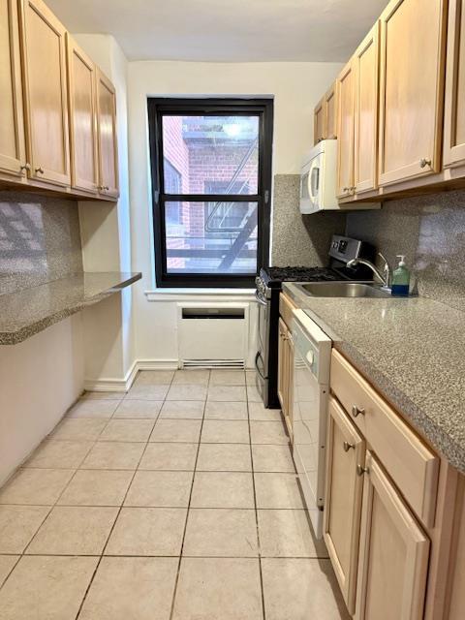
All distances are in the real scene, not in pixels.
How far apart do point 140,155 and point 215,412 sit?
2.06m

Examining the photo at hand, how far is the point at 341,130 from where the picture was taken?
2586 millimetres

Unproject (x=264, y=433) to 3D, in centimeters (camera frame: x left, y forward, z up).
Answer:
(-19, 269, -74)

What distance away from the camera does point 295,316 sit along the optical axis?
2062mm

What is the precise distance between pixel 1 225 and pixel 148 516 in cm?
152

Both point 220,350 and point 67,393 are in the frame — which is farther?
point 220,350

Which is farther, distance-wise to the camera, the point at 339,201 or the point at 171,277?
the point at 171,277

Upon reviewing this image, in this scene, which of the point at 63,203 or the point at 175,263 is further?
the point at 175,263

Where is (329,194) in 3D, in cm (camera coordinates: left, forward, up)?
(-60, 274, 71)

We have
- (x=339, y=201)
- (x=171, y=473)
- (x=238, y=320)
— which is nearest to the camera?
(x=171, y=473)

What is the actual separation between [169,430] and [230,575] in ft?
3.97

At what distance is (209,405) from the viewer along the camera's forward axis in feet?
10.1

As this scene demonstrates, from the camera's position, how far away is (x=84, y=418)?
2.89 meters

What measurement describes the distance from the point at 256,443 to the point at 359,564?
1.40 meters

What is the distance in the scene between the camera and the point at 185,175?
12.1ft

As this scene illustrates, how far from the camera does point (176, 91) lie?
11.2 ft

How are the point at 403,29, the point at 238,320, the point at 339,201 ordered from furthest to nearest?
1. the point at 238,320
2. the point at 339,201
3. the point at 403,29

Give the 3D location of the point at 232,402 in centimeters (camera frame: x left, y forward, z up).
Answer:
(0, 314, -65)

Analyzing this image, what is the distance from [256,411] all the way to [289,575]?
1436 millimetres

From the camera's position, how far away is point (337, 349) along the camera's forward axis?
1.48 m

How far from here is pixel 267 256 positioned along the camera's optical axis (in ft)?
12.4

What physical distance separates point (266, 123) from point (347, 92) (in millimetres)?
1168

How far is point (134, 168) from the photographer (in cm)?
351
